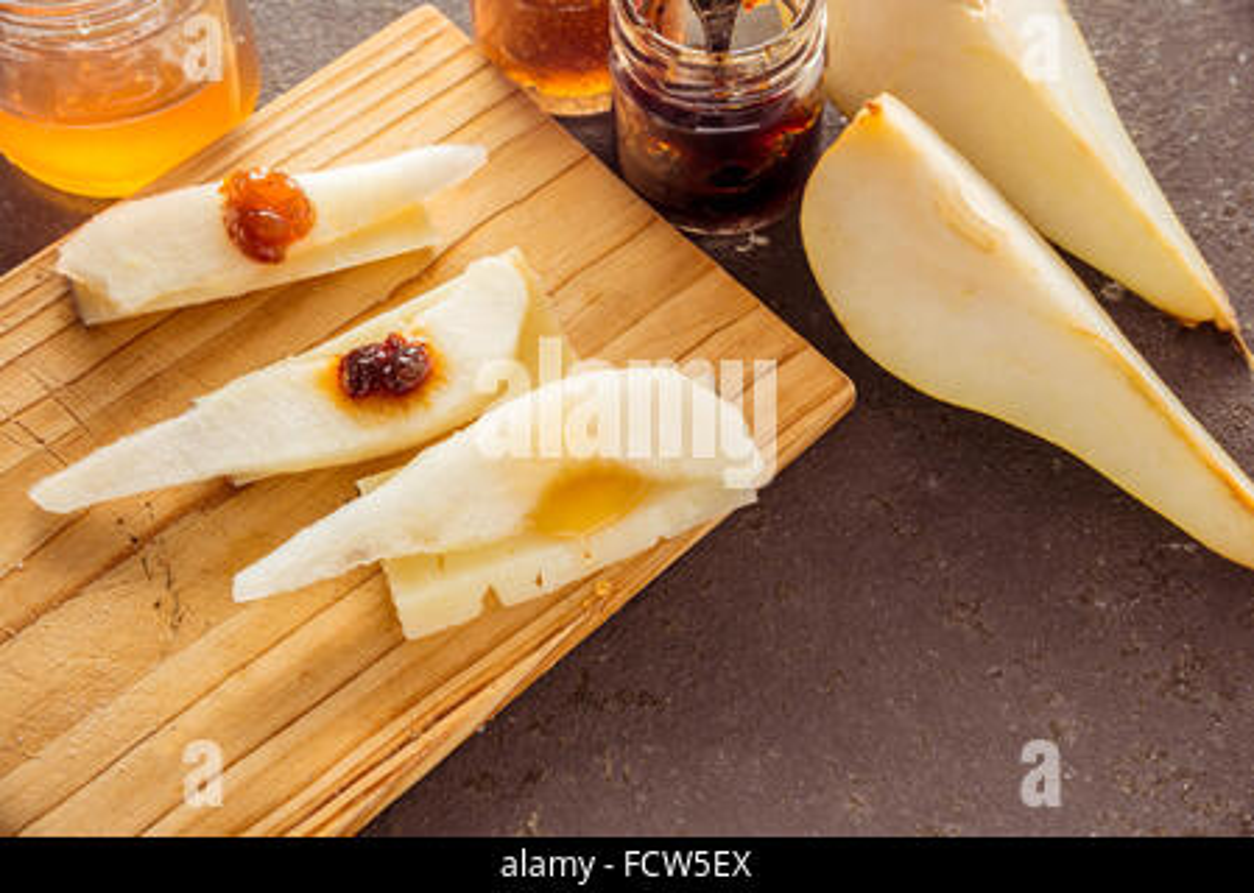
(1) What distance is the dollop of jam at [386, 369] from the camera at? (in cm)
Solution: about 45.8 cm
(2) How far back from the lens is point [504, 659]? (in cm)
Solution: about 44.6 cm
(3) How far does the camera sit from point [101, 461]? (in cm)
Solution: about 45.5 cm
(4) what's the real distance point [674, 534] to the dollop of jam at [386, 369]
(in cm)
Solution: about 6.4 cm
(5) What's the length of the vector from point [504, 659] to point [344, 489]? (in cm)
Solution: about 4.9 cm
